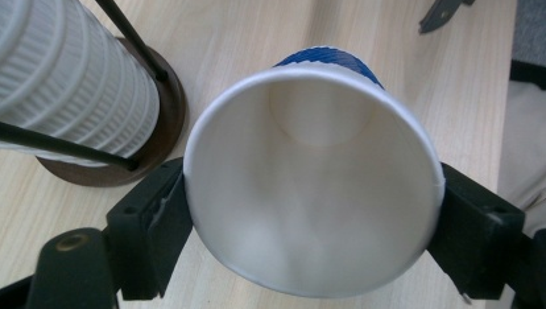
**Question:** What's the camera's distance to the spot at column 170, row 201?
**Answer:** 7.5 cm.

**Question:** Which is closer: the spot at column 344, row 135, the spot at column 439, row 185?
**Answer:** The spot at column 439, row 185.

**Question:** Measure the spot at column 170, row 201 to the spot at column 344, row 135, straight line.
**Answer:** 9.1 cm.

**Question:** Any idea how far the spot at column 205, row 295 is from the spot at column 314, row 222?
**Answer:** 11.7 cm.

**Question:** How far into the scene is the spot at column 495, row 274, counting from the camera?
**Answer:** 6.5 cm.

**Question:** i need the depth for the spot at column 205, row 295
**Answer:** 18.4 cm.

**Question:** is the spot at column 314, row 222 nearer to camera compared to the spot at column 475, row 207
True or false?
**Answer:** False.

